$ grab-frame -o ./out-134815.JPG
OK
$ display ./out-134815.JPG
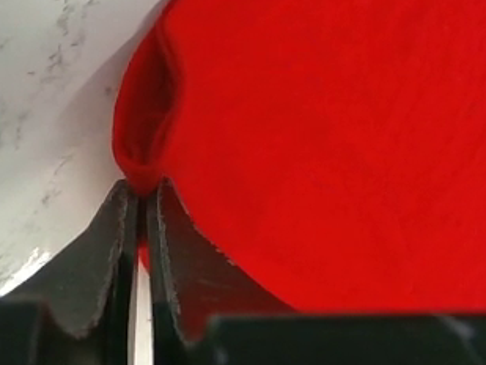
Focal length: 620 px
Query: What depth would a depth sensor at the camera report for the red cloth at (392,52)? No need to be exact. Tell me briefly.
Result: 24 centimetres or so.
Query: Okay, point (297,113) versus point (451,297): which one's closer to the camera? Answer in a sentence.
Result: Pretty sure it's point (297,113).
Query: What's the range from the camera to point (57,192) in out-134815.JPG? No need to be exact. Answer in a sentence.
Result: The depth is 16 centimetres.
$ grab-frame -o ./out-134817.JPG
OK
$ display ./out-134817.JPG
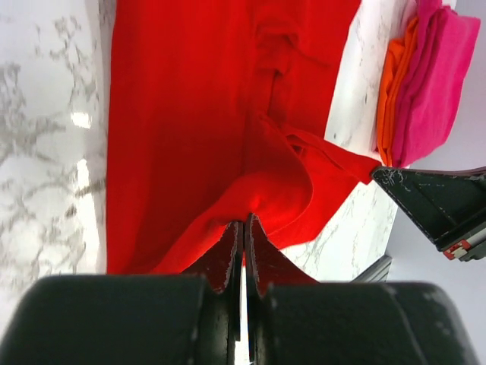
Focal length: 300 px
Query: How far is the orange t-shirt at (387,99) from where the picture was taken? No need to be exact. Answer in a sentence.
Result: I'd estimate 42 centimetres.
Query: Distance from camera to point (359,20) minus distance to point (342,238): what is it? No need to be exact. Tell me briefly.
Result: Something like -17 centimetres.
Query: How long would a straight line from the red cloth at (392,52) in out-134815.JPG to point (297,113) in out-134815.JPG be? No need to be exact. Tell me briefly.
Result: Around 6 centimetres, point to point.
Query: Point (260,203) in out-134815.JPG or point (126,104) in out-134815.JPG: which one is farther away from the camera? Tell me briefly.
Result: Point (260,203) in out-134815.JPG.
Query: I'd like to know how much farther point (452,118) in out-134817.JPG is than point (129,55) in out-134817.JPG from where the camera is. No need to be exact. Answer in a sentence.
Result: It's 37 centimetres farther away.
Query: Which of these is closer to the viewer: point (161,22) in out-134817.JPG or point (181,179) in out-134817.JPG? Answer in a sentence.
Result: Point (161,22) in out-134817.JPG is nearer.
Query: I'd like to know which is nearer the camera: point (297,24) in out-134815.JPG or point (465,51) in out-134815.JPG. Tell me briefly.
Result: Closer: point (297,24) in out-134815.JPG
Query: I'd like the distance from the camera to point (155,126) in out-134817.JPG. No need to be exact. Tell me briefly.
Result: 20 centimetres from the camera.
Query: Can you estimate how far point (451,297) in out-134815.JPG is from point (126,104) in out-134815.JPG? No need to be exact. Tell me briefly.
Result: Estimated: 25 centimetres.
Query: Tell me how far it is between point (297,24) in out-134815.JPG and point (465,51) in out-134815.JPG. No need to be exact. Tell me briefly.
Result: Straight line: 11 centimetres.
